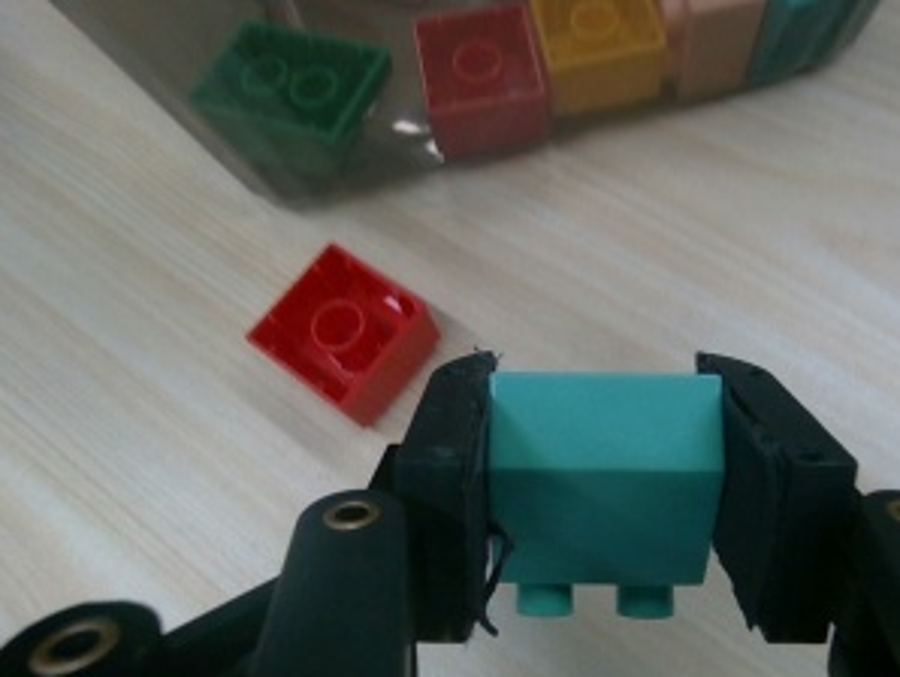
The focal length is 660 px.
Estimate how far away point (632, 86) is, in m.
0.180
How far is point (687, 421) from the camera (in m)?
0.090
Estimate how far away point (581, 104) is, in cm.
18.1
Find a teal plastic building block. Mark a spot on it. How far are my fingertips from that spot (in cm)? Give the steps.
Where the fingertips would meet: pixel (591, 400), depth ≈ 11.2 cm
Teal plastic building block: pixel (605, 442), depth ≈ 8.9 cm
Forward = object depth - fingertip depth = 8.9 - 11.2 = -2.3 cm
Right of the fingertips ≈ 0.0 cm
Down from the fingertips ≈ 0.4 cm
Distance = √(forward² + right² + down²) = √((-2.3)² + 0.0² + 0.4²) = 2.3 cm
